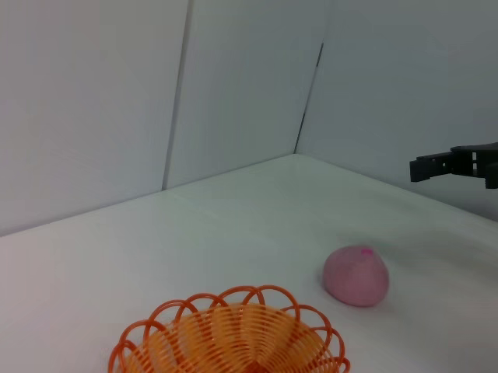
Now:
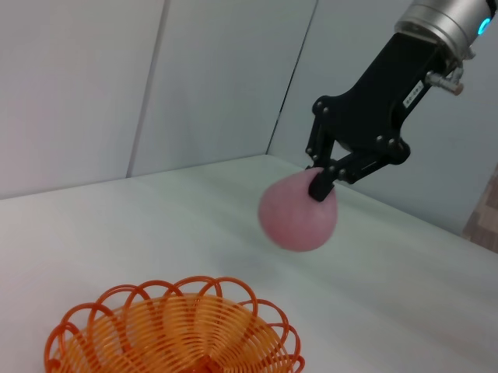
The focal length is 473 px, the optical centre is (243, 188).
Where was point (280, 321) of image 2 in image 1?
[323, 325]
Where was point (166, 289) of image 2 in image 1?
[211, 301]
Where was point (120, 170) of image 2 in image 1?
[156, 183]
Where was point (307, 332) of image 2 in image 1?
[350, 332]
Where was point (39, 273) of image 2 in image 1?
[92, 292]
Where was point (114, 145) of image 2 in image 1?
[149, 162]
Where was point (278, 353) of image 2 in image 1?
[324, 356]
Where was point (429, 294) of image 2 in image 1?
[470, 285]
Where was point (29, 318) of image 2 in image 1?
[88, 336]
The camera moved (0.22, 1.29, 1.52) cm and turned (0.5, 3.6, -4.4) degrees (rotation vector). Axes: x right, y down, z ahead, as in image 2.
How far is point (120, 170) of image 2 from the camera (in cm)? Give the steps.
Match in image 1: (156, 183)
Lens distortion: small
Corrected for the turn = (156, 183) rotated by (-0.5, -3.6, 4.4) degrees = (125, 179)
Parallax in y = 179 - 170 = 9 px, too small to triangulate
Estimated depth ≈ 59.9 cm
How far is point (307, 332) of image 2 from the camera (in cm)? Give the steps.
Match in image 1: (350, 332)
Lens distortion: small
Corrected for the turn = (350, 332) rotated by (-0.5, -3.6, 4.4) degrees = (308, 341)
Parallax in y = 341 - 332 = 9 px, too small to triangulate
Estimated depth ≈ 41.7 cm
